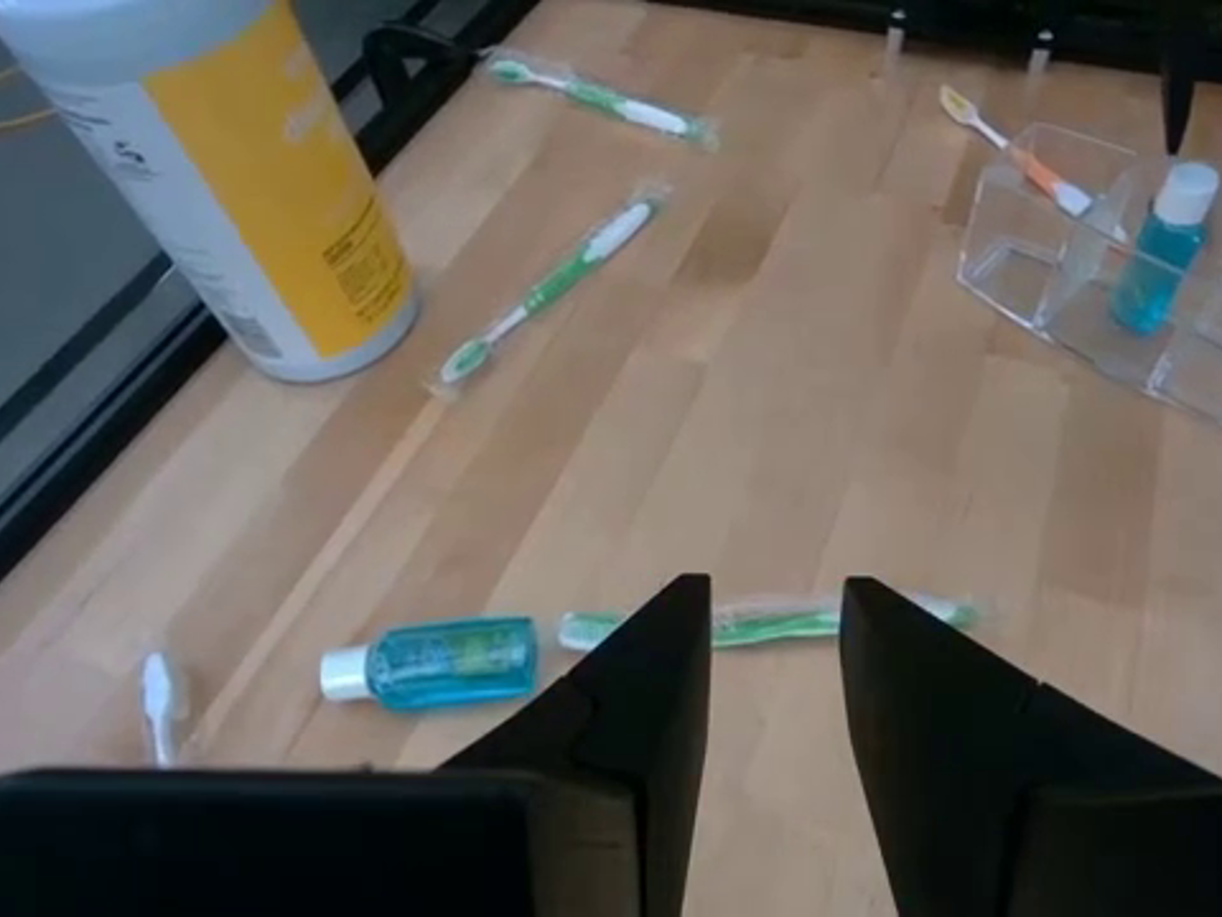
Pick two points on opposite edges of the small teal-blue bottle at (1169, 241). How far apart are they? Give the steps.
True size ≈ 9.5 cm
Edge pixels: (1130, 329), (1205, 164)
Apparent size = √((1205 − 1130)² + (329 − 164)²) = 181 px
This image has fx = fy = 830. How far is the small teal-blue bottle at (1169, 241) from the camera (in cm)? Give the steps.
Distance from the camera = focal length × true size ÷ apparent size = 830 × 9.5 ÷ 181 = 43.6 cm
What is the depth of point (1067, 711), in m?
0.069
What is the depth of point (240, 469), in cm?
44.0
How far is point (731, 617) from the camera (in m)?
0.372
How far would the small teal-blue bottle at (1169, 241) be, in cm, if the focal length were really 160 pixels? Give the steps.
Distance from the camera = focal length × true size ÷ apparent size = 160 × 9.5 ÷ 181 = 8.4 cm
